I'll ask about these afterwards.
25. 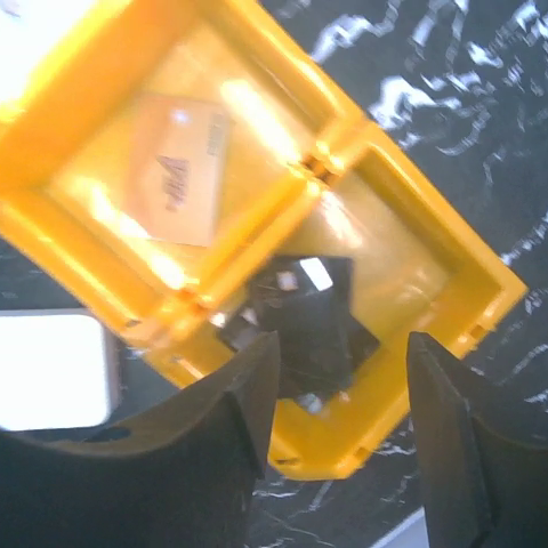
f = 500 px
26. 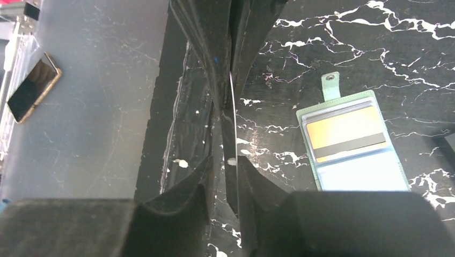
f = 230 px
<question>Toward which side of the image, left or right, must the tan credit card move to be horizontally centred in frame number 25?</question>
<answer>Right.</answer>
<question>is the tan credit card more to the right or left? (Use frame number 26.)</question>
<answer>Right.</answer>
